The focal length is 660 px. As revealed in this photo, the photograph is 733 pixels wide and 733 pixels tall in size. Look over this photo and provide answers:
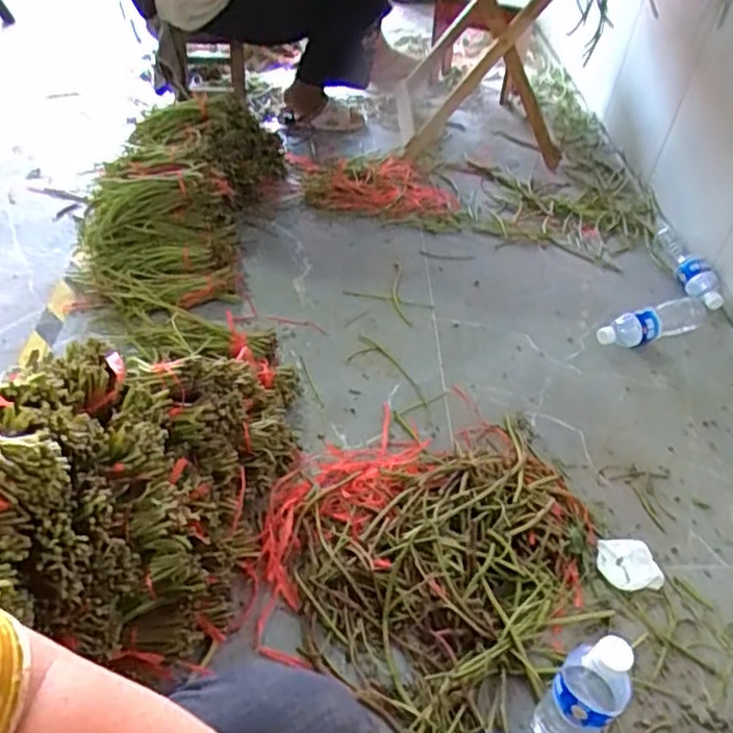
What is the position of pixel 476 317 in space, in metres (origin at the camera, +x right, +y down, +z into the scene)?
(0.218, -0.098, 1.317)

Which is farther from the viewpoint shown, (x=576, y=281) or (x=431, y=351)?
(x=576, y=281)

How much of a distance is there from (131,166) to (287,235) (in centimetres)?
35.7

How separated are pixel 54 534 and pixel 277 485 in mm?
340

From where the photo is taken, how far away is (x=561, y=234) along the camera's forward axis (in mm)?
1636

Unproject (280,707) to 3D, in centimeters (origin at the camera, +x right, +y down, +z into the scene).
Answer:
(-4.2, 16.6, 32.2)

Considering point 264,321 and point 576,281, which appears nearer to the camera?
point 264,321

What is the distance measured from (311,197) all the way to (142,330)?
0.61 meters

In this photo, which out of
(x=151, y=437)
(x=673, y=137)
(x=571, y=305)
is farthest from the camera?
(x=673, y=137)

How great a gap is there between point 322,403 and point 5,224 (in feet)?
2.70

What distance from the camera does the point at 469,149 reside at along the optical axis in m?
2.00

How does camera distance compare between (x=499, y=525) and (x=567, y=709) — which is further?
(x=499, y=525)

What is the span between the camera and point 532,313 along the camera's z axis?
134.2 centimetres

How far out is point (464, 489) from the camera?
0.95 meters

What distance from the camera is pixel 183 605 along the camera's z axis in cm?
74.4

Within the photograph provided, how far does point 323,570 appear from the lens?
0.86 metres

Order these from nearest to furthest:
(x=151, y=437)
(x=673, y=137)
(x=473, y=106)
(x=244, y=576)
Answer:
(x=151, y=437) → (x=244, y=576) → (x=673, y=137) → (x=473, y=106)

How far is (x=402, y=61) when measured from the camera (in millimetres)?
2579

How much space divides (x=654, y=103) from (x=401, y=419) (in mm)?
1425

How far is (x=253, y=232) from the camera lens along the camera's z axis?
1462 mm

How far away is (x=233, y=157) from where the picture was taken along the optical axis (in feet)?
5.24

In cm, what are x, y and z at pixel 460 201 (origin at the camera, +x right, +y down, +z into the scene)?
(24.3, -42.6, 170.9)

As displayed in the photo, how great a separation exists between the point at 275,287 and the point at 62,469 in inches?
28.42
